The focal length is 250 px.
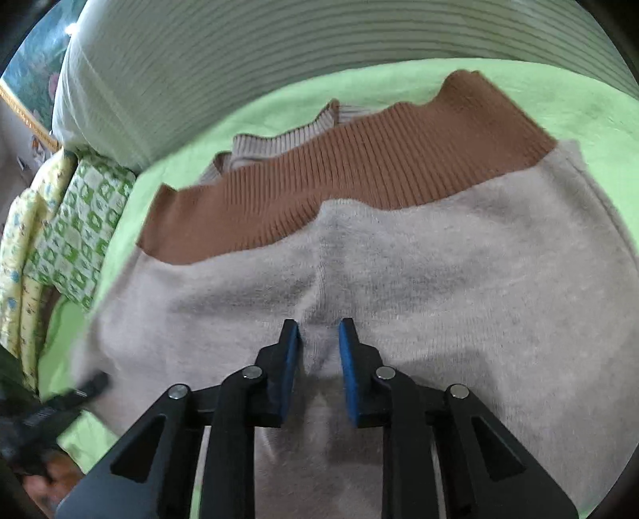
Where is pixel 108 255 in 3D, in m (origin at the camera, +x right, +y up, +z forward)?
(-0.409, 0.022, 0.353)

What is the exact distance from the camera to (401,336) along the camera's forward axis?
0.10 metres

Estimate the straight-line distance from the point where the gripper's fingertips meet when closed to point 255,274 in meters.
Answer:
0.05

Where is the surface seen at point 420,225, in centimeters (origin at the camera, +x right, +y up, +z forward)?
(5.1, 2.0, 11.5)

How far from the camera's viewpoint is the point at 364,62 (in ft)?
0.51

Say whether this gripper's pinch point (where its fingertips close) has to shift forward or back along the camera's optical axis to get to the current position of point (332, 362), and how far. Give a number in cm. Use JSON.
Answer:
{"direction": "back", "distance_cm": 2.6}

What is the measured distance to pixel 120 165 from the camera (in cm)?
33.2

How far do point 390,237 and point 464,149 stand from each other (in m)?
0.07

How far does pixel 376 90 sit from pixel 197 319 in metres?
0.21

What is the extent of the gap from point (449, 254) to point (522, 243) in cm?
4.3

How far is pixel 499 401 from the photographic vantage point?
2.78 inches

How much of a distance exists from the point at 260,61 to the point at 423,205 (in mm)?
198

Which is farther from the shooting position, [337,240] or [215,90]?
[215,90]

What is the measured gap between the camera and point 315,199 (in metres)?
0.14

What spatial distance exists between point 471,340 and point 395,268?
0.159ft

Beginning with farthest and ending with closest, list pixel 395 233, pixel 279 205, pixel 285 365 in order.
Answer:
pixel 279 205 > pixel 395 233 > pixel 285 365

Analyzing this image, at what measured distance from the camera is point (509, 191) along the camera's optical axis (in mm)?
96

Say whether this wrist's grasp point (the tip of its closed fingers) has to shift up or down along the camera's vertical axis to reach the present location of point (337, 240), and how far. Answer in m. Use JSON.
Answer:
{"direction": "up", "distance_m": 0.049}

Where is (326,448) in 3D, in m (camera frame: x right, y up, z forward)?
(0.004, -0.082, 0.088)

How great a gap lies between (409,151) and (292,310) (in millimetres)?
113

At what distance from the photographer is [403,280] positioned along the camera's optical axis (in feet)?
0.36

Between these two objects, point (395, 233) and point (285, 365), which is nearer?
point (285, 365)

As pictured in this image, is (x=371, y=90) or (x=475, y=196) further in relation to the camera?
(x=371, y=90)

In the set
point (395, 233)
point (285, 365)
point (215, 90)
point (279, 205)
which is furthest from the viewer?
point (215, 90)

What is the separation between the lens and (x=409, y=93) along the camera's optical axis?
0.468 feet

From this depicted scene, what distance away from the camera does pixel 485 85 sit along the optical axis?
4.32 inches

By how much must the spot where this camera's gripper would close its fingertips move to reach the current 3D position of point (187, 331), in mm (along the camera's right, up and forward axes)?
(-90, -7, 18)
